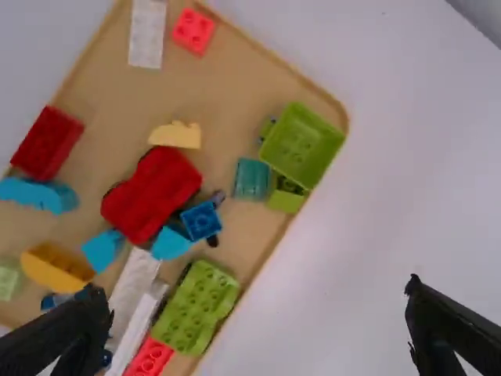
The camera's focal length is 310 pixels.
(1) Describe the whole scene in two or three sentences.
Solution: A tan tray or box holding colourful toy building blocks sits on a plain, pale surface. The blocks are red, green, blue, yellow and white, and some are joined together. Dark gripper fingers show at the lower left and lower right edges of the photo.
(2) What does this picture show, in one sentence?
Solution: It shows a slightly blurry view from above of toy building blocks scattered in a tan container, with dark gripper fingers at the edges.
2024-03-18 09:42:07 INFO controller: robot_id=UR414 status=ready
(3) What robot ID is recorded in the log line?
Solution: UR414
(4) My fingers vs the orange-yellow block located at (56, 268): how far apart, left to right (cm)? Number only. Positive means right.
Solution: -18.8
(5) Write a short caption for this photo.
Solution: Colourful toy blocks in a tan tray
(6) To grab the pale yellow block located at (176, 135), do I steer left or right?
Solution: left
